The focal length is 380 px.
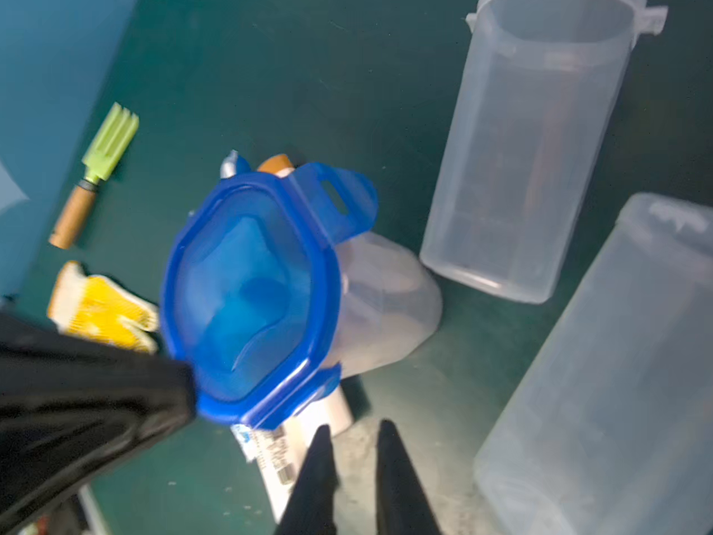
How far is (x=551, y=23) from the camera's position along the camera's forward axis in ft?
0.55

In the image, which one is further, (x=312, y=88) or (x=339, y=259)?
(x=312, y=88)

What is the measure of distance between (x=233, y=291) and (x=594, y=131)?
0.17m

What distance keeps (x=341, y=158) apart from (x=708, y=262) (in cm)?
23.2

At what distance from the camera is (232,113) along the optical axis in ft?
1.25

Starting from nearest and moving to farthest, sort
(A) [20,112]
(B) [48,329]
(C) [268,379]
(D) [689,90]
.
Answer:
(B) [48,329]
(C) [268,379]
(D) [689,90]
(A) [20,112]

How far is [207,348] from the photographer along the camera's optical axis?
0.15m

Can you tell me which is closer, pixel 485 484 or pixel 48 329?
pixel 48 329

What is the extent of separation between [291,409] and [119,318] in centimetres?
38.2

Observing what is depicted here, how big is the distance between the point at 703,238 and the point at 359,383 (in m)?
0.20

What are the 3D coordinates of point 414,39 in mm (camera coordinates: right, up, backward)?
(45, 166, -283)

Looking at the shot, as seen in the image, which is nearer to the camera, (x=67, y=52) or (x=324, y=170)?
(x=324, y=170)

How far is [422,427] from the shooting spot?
0.25 metres

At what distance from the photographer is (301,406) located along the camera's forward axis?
0.432 ft

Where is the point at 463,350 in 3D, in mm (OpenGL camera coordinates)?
(67, -47, -243)

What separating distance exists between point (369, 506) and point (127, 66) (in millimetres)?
592

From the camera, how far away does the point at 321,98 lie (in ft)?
1.06

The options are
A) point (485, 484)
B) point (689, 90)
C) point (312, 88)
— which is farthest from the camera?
point (312, 88)

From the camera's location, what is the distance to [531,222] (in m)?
0.17

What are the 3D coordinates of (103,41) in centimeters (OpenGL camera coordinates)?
(-38.1, 31.6, -52.9)

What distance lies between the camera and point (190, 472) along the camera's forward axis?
0.35 m

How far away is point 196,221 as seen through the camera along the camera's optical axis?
15.3 cm

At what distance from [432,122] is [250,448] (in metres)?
0.28
